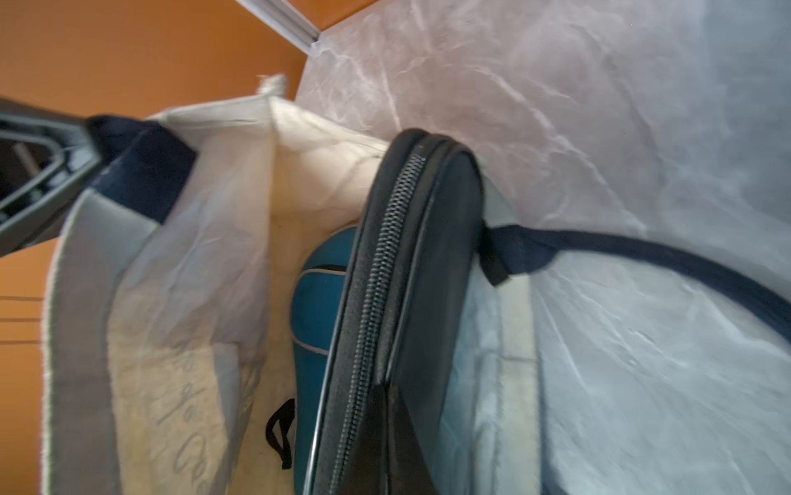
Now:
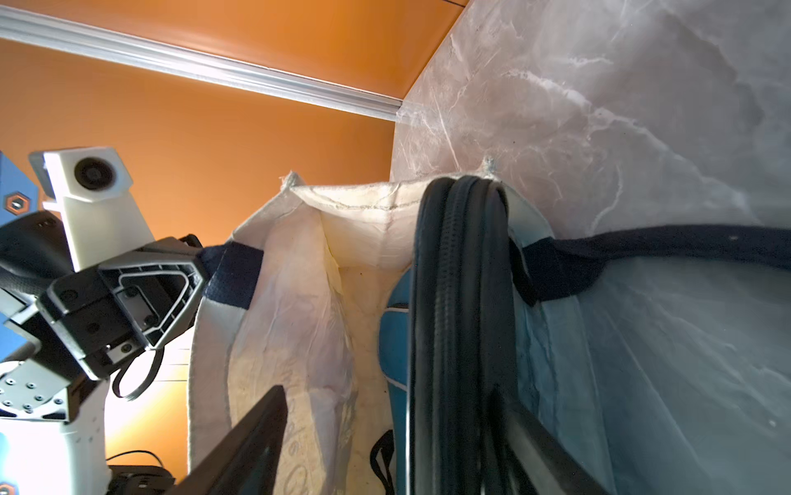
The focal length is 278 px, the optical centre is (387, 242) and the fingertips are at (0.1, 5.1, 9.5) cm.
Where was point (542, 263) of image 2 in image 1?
[505, 244]
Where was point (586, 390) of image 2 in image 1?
[528, 344]
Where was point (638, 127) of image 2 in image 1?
[588, 161]
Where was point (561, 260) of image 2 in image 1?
[522, 245]
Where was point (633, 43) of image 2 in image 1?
[597, 98]
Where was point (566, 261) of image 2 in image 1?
[527, 246]
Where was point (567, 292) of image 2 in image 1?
[522, 271]
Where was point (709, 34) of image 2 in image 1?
[647, 116]
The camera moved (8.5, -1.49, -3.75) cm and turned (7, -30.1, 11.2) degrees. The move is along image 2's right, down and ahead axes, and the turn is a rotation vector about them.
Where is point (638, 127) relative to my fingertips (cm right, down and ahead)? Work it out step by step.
In image 1: (588, 161)
Lens distortion: small
With the camera's turn undone = (588, 161) rotated by (-7, 30.1, -11.2) degrees = (925, 55)
Disparity in x = 925 − 638 = 287 px
Pixels from centre = 925 − 387 = 538 px
Depth = (focal length × move right − pixels from centre × move ahead) ÷ disparity = (278 × 8.5 − 538 × (-3.75)) ÷ 287 = (2363 − (-2017.5)) ÷ 287 = 4380.5 ÷ 287 = 15.3 cm
Right of the camera ≈ 13.9 cm
Down from the camera ≈ -5.9 cm
Offset = (right, down, depth) − fingertips = (13.9, -5.9, 15.3) − (0.1, 5.1, 9.5) = (13.8, -11.0, 5.8) cm
Between the fingers? no
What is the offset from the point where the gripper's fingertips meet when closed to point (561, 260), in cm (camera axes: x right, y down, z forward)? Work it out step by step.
In image 1: (522, 245)
Lens distortion: small
With the camera's turn undone = (522, 245) rotated by (-7, 30.1, -11.2) degrees = (800, 229)
Disparity in x = 800 − 561 = 239 px
Pixels from centre = 800 − 387 = 413 px
Depth = (focal length × move right − pixels from centre × move ahead) ÷ disparity = (278 × 8.5 − 413 × (-3.75)) ÷ 239 = (2363 − (-1548.75)) ÷ 239 = 3911.75 ÷ 239 = 16.4 cm
Right of the camera = (x − centre x) × depth ÷ focal length = (561 − 387) × 16.4 ÷ 278 = 10.3 cm
Down from the camera = (y − centre y) × depth ÷ focal length = (260 − 242) × 16.4 ÷ 278 = 1.1 cm
Offset = (right, down, depth) − fingertips = (10.3, 1.1, 16.4) − (0.1, 5.1, 9.5) = (10.2, -4.0, 6.9) cm
Between the fingers? no
